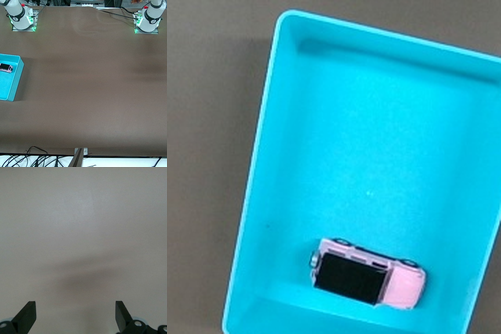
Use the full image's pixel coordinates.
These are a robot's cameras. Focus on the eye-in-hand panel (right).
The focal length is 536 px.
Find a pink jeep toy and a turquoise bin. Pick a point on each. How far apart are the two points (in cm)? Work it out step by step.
Pink jeep toy: at (369, 275), depth ≈ 57.3 cm
Turquoise bin: at (376, 146), depth ≈ 57.9 cm
Offset in the image plane ≈ 13.9 cm
Depth offset = 57.9 - 57.3 = 0.6 cm
Straight-line distance = √(offset in the image plane² + depth offset²) = √(13.9² + 0.6²) = 13.9 cm
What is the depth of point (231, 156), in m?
0.59
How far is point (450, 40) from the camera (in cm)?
55.0
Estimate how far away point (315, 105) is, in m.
0.57
